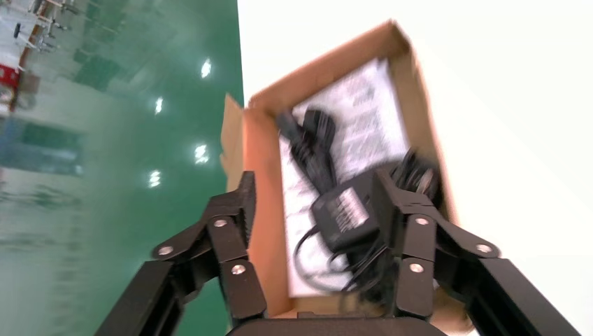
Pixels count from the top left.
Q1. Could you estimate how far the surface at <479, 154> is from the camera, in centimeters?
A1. The camera is 31.0 cm from the surface at <479, 154>.

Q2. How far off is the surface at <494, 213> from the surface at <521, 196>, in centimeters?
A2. About 2.7 cm, straight-line.

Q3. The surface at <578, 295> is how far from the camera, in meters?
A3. That's 0.225 m.

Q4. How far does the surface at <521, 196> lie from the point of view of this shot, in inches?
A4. Roughly 10.7 in from the viewpoint.

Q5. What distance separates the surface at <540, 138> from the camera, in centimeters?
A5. I'd estimate 28.8 cm.

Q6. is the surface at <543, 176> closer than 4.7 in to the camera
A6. No

